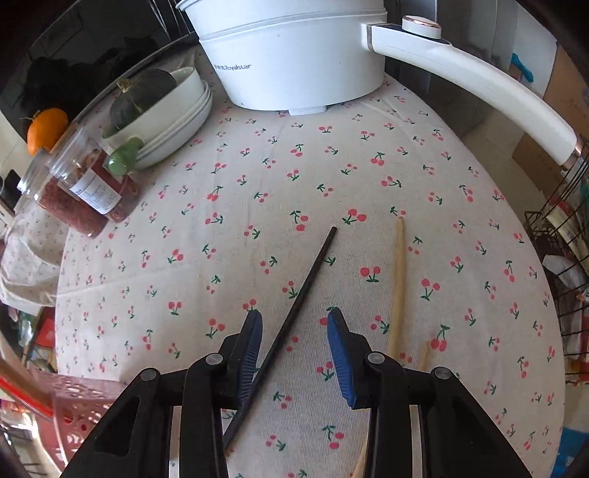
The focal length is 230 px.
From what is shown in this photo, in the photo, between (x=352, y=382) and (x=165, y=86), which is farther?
(x=165, y=86)

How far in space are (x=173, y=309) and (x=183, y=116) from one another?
206 mm

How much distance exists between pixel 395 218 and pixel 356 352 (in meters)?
0.109

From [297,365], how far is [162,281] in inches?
5.13

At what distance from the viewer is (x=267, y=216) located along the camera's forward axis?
0.174 meters

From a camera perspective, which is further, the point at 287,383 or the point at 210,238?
the point at 210,238

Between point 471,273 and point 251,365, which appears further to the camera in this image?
point 471,273

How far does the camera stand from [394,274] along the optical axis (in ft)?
0.461

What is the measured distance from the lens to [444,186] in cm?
15.7

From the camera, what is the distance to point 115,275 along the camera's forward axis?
18.3cm

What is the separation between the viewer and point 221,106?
0.257 m

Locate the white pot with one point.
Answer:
[294, 54]

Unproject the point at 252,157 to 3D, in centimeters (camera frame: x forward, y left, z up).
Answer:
(20.2, 4.2, 9.8)

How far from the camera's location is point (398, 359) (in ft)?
0.388

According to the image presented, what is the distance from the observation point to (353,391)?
0.066 meters

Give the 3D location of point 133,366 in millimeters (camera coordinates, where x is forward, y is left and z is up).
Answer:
(145, 143, -95)

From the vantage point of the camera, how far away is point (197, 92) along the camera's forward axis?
19.7 centimetres

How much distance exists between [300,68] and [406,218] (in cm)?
16.7
